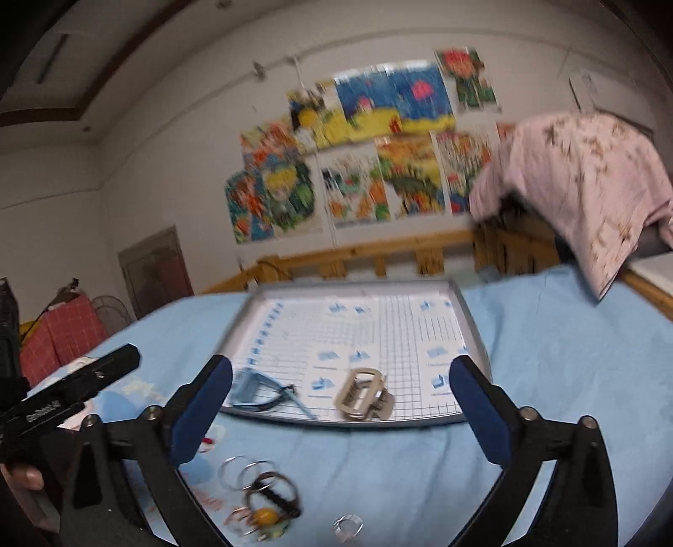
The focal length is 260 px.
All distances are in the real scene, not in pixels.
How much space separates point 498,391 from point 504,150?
721 mm

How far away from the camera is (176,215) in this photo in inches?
54.79

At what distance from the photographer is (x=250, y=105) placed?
1.081 meters

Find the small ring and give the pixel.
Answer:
[349,525]

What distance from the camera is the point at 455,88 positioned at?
84.9cm

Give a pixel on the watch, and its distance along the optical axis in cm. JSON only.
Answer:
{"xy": [252, 387], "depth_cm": 28.6}

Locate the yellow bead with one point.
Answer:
(265,515)

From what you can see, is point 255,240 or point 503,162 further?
point 255,240

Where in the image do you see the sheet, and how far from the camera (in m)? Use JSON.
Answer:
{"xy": [547, 336], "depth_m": 0.255}

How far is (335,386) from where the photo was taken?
0.299m

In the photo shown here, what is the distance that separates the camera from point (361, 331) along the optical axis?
1.227ft

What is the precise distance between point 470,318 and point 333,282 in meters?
0.237

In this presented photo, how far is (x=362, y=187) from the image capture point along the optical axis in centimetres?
110.9

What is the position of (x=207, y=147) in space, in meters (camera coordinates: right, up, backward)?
(-0.753, 0.785, -1.205)

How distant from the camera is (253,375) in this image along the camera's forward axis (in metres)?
0.291

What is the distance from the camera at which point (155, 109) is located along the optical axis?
1.193 m

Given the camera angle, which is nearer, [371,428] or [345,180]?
[371,428]

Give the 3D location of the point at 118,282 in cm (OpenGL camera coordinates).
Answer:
(-208.5, 1.3, -179.2)

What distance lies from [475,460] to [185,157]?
5.864 feet

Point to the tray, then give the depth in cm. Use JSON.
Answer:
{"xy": [475, 332], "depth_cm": 30.2}

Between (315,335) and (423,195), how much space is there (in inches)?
36.35

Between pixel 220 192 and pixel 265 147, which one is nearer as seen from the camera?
pixel 265 147

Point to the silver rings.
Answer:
(246, 466)
